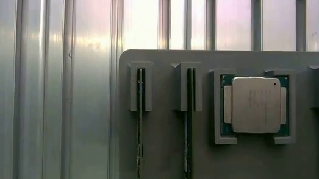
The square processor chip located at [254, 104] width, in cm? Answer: 3.7 cm, roughly.
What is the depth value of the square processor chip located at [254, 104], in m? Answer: The square processor chip located at [254, 104] sits about 0.182 m away.
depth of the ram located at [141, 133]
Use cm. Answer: Maybe 17.3 cm.
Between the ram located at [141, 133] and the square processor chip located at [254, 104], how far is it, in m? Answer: Roughly 0.090 m in a straight line.
